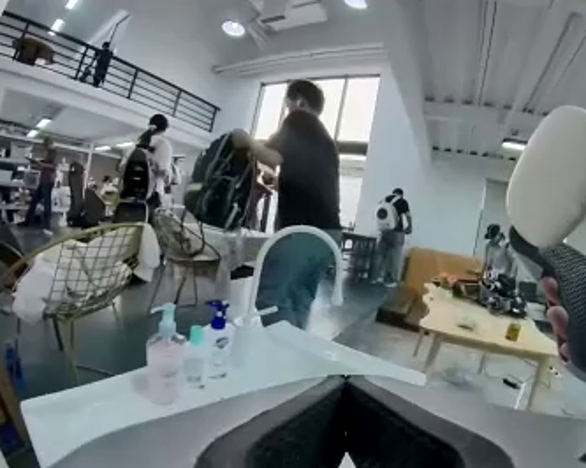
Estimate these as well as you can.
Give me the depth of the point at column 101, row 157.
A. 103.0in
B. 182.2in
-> B. 182.2in
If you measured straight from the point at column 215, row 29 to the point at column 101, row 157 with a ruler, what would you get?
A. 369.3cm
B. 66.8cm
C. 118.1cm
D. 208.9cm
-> A. 369.3cm
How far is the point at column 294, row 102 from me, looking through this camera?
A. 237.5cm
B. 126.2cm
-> B. 126.2cm
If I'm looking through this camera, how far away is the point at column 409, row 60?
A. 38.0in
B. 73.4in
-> B. 73.4in
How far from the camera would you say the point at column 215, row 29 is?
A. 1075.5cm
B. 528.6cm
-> B. 528.6cm
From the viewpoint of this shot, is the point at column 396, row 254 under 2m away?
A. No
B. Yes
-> A. No
